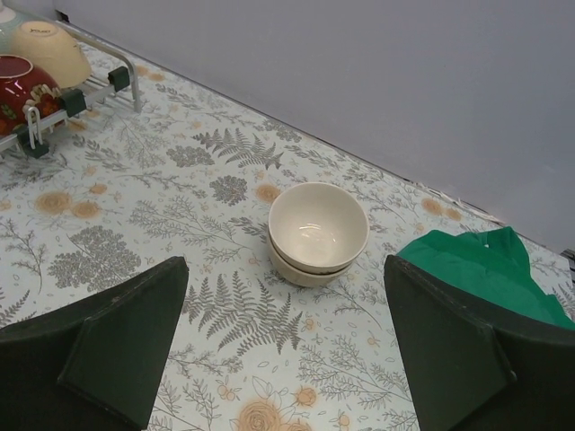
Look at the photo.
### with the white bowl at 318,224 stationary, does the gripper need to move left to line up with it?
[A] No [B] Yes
A

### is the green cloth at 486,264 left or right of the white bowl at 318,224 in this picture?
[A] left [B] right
B

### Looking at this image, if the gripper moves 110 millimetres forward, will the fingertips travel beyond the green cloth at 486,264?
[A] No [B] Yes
A

